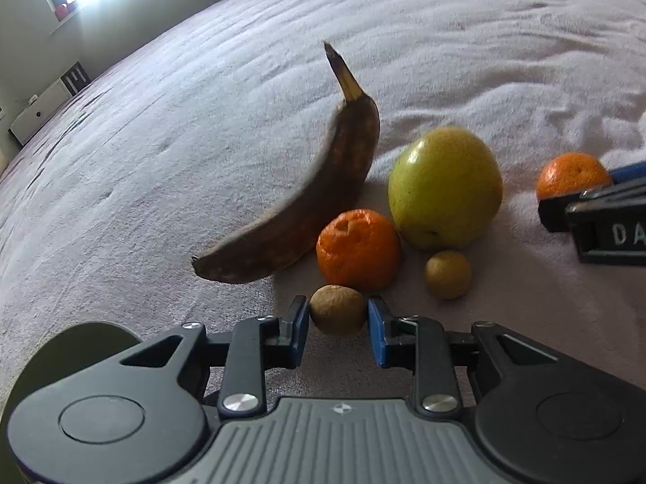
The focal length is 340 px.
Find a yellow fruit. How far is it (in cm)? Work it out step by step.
Location: (447, 269)
Edges: (446, 250), (449, 299)
Span in the image = √((449 - 446)² + (299 - 250)²) = 49 px
True span ≈ 2.5 cm
Depth = focal length × true span / span in the image = 340 × 2.5 / 49 = 17.3 cm
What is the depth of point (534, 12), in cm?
35.6
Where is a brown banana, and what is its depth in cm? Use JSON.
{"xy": [275, 241], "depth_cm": 19.1}
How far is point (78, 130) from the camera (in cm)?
65.8
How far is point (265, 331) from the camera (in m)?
0.106
